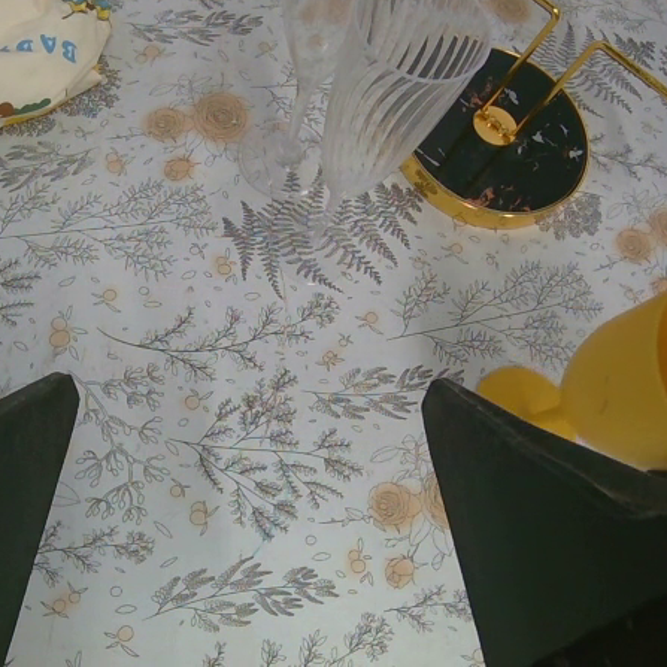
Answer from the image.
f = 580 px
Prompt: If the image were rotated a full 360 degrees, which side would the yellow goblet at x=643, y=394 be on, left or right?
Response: right

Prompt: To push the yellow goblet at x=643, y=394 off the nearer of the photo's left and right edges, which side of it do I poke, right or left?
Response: left

